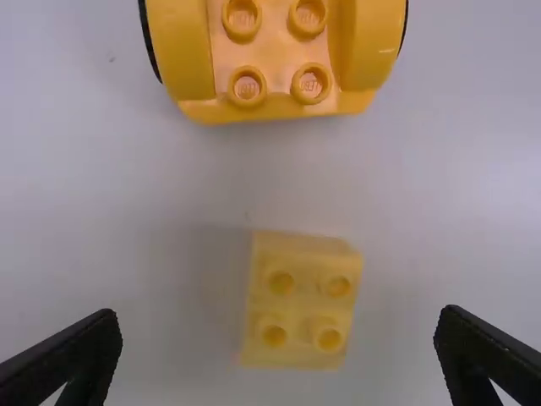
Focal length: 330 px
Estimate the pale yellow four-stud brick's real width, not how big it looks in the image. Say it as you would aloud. three centimetres
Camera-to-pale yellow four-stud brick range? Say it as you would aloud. ten centimetres
